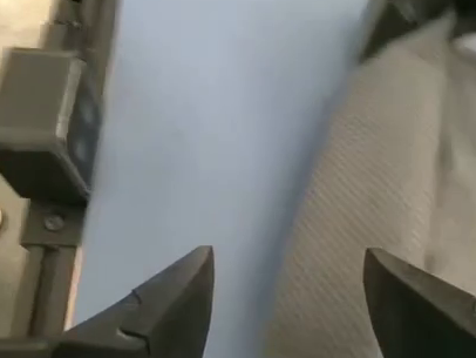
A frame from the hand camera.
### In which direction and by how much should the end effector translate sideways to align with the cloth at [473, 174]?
Right: 4.6 in.

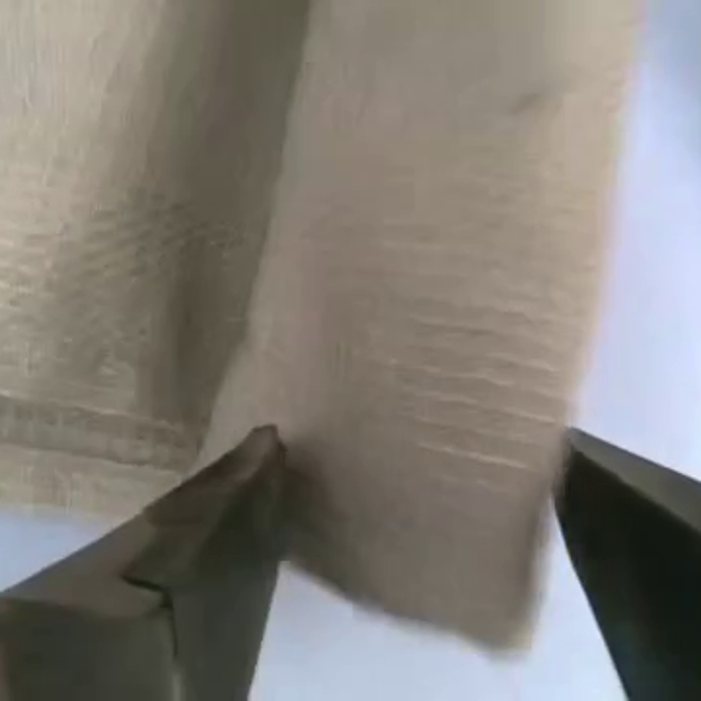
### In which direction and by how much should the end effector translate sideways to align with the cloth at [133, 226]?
Left: 2.1 in.

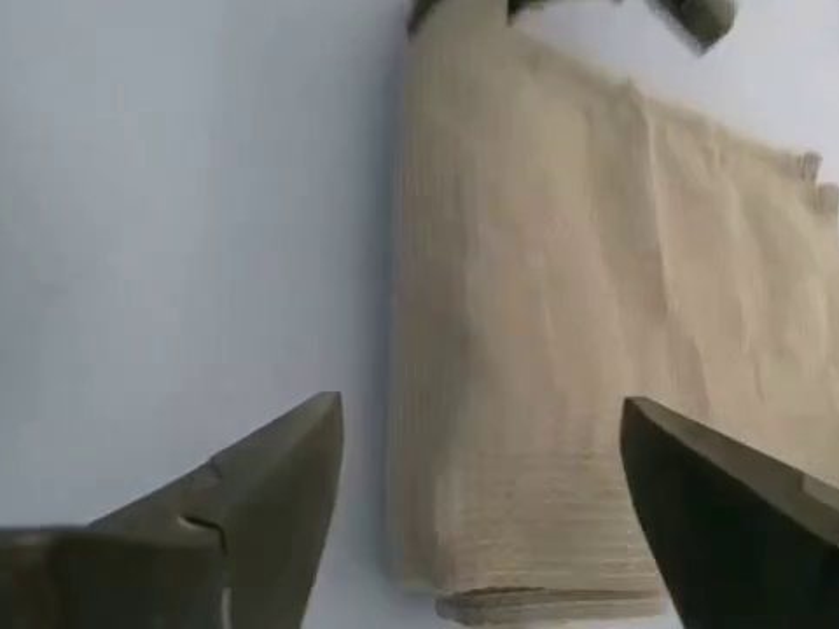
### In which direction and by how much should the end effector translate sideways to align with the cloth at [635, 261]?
Right: 3.2 in.

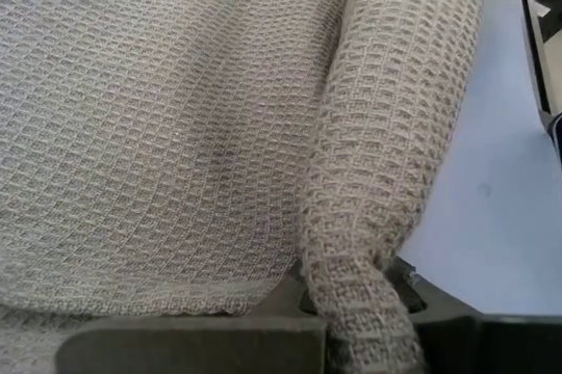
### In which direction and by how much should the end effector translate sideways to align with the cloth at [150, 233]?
Left: 2.4 in.

